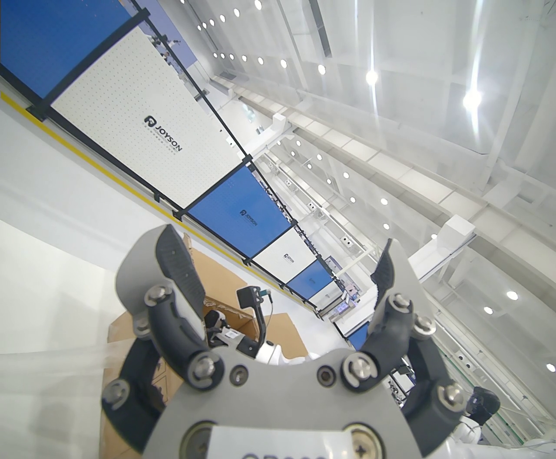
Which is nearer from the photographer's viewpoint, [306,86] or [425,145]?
[425,145]

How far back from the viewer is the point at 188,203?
2.573m

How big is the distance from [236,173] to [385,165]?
8070 mm

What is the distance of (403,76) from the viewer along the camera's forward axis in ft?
22.516

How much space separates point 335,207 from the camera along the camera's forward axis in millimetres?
9993

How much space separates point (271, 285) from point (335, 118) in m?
8.764

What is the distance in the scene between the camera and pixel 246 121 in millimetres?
10072

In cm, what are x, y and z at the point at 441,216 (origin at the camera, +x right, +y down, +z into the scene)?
(614.9, -51.9, 787.1)

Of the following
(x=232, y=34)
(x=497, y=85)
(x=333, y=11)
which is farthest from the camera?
(x=232, y=34)

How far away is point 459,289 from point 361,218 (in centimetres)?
539.1

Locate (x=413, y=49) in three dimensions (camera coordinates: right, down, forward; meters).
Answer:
(4.027, -5.614, 5.965)

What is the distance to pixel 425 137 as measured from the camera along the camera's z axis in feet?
25.406

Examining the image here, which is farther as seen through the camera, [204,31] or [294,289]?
[204,31]

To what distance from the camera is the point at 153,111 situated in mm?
1850

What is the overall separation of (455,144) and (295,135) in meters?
6.652

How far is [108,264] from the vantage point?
127.7 cm

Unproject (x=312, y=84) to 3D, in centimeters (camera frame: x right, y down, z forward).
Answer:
(133.5, -655.4, 914.6)

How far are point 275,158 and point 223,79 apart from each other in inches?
201.51

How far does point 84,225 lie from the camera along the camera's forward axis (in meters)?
1.299

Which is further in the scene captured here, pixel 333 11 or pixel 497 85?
pixel 333 11

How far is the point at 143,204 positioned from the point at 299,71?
971.4 cm

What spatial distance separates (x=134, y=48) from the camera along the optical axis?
1525mm

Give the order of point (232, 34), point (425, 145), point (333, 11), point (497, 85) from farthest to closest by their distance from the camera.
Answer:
point (232, 34) > point (425, 145) > point (333, 11) > point (497, 85)
